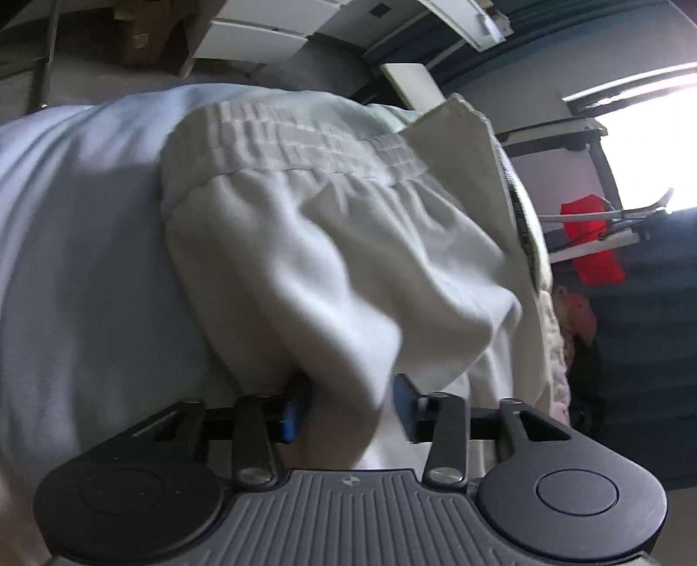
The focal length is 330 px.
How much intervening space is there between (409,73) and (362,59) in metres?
0.878

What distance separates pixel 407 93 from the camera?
33.84 inches

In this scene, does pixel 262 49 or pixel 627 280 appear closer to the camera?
pixel 262 49

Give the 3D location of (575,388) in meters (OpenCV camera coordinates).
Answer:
(1.019, 0.397, 1.182)

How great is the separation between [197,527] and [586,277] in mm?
1450

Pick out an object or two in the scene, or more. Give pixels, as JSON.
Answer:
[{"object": "dark zipper strip", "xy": [520, 223]}, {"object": "ribbed elastic hem", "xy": [305, 138]}]

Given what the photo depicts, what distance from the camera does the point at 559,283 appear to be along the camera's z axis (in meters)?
1.366

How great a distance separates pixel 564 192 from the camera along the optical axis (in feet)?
4.381

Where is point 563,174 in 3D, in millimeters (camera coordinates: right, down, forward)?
(1085, -646, 1312)

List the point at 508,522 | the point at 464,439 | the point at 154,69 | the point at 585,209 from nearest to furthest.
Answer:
the point at 508,522 < the point at 464,439 < the point at 154,69 < the point at 585,209

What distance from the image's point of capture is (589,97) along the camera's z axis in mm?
1135

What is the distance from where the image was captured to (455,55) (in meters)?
1.278

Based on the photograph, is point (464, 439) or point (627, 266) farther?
point (627, 266)

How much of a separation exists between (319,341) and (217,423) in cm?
4.0

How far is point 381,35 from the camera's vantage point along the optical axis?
1385mm

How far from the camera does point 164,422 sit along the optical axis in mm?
77

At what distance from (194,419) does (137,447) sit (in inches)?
0.79

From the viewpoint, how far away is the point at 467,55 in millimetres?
1251
